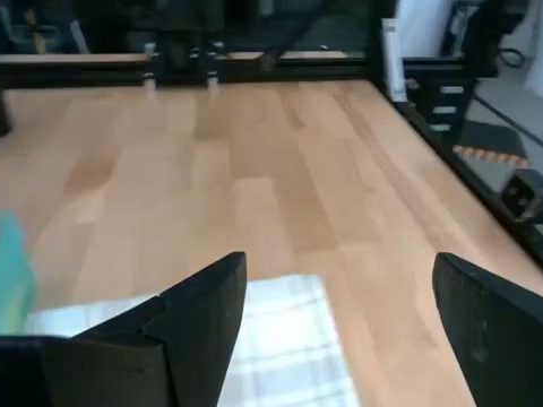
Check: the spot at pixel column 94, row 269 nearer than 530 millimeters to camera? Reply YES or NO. YES.
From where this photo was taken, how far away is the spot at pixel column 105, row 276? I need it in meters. 0.329 meters.
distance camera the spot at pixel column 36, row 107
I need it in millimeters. 590 millimeters.
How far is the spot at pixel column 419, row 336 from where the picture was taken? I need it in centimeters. 27.5 centimeters.
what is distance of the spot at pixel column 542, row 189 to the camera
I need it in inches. 13.4 inches.
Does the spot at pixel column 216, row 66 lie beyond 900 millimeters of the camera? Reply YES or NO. NO.
